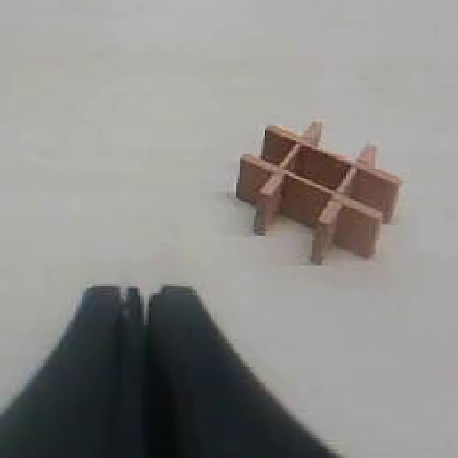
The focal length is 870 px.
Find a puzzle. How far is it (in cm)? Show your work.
Pixel: (338, 196)
Edges: (246, 155), (381, 223)
Span in the image = sqrt((381 - 246)^2 + (223 - 155)^2) = 151 px
Actual span ≈ 7.6 cm
Depth = focal length * actual span / span in the image = 870 * 7.6 / 151 = 43.8 cm
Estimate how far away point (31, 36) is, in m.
0.60
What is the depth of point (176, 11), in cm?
63.6
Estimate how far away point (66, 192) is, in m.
0.45
